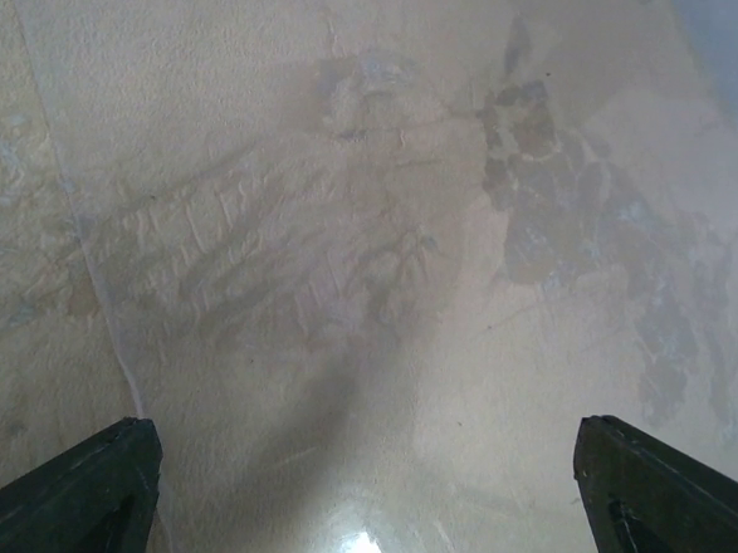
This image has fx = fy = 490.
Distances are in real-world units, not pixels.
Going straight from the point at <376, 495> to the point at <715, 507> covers 3.1 in.
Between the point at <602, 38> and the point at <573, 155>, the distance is 3.2 in.
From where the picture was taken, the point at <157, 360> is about 4.1 in away.
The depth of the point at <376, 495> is 4.9 in.
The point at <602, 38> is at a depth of 9.4 in.
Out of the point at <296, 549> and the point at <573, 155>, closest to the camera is the point at <296, 549>.
